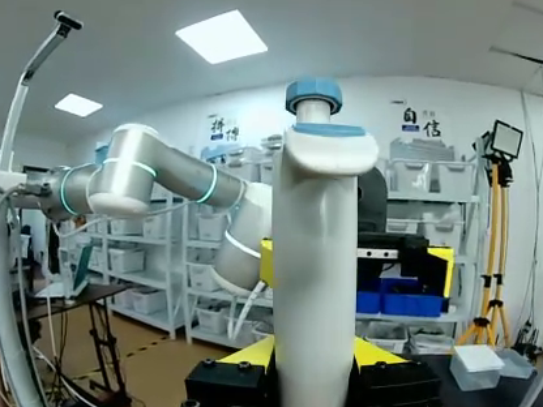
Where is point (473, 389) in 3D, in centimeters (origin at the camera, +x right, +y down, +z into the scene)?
(43.7, 40.7, 38.0)

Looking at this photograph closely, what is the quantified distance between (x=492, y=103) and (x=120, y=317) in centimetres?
465.6

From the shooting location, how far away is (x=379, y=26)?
168.2cm

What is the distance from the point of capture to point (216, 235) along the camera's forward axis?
7.545ft

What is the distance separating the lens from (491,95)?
6.248 feet

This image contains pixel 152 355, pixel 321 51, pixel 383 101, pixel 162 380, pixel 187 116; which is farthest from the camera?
pixel 187 116

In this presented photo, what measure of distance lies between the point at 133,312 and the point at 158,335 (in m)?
0.509

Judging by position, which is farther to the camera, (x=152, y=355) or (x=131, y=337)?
(x=131, y=337)

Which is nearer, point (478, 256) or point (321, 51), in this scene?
point (478, 256)

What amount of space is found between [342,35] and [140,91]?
2.373m

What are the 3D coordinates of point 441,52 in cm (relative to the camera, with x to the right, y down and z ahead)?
(135.7, -135.5, 176.0)

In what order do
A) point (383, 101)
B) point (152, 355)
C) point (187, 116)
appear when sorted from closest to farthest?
point (152, 355) < point (383, 101) < point (187, 116)

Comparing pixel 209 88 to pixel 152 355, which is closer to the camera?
pixel 152 355

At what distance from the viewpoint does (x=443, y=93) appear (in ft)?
6.908

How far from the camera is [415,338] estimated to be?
1.671 metres

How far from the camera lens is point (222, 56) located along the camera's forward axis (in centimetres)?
225.7

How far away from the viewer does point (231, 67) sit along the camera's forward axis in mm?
2507

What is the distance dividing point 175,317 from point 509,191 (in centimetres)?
342.6

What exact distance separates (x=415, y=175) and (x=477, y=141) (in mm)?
545

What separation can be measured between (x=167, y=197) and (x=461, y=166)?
2.461 m

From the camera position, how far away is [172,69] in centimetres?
249.9

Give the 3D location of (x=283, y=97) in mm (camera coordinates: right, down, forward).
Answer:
(99, -1112, 2729)

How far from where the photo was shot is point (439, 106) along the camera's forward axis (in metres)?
2.113
